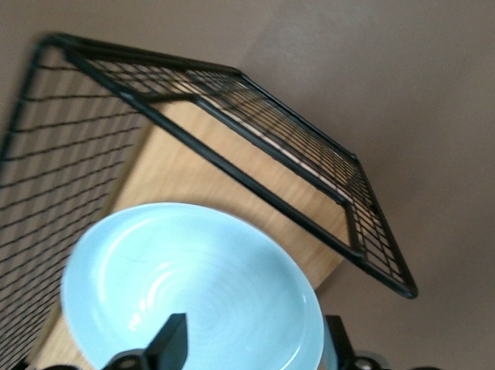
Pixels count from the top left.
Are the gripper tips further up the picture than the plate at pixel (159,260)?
no

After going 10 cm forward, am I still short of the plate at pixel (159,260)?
no

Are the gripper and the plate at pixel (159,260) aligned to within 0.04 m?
no

